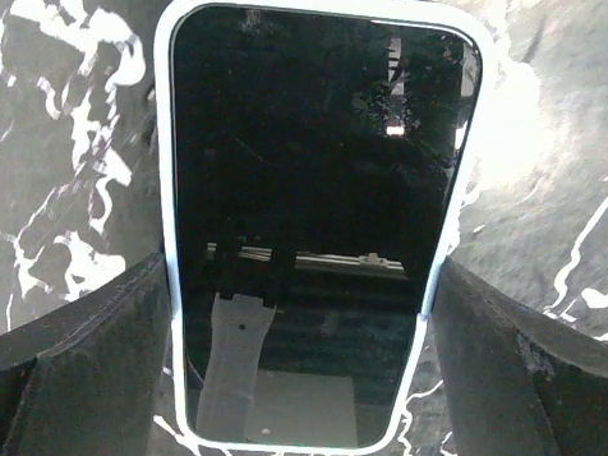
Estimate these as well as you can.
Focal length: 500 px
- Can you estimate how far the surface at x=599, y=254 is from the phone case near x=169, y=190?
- 13 cm
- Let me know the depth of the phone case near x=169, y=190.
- 13 cm
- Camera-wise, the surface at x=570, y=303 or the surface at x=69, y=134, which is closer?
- the surface at x=69, y=134
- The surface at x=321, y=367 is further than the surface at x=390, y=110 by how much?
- 4 cm
